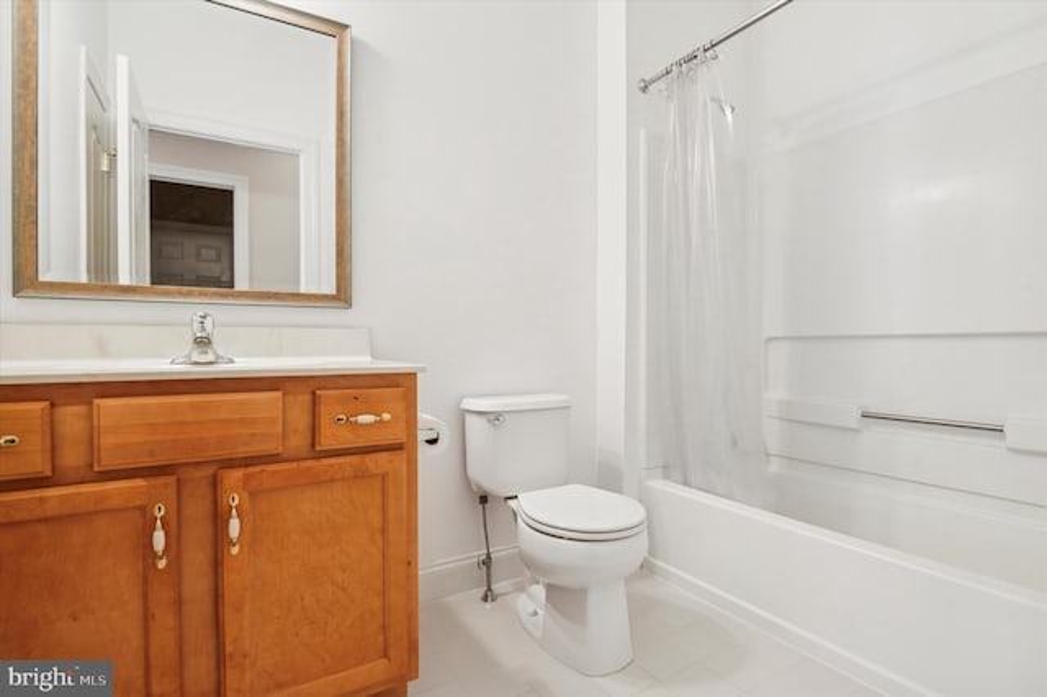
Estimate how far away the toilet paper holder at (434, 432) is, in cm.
154.3
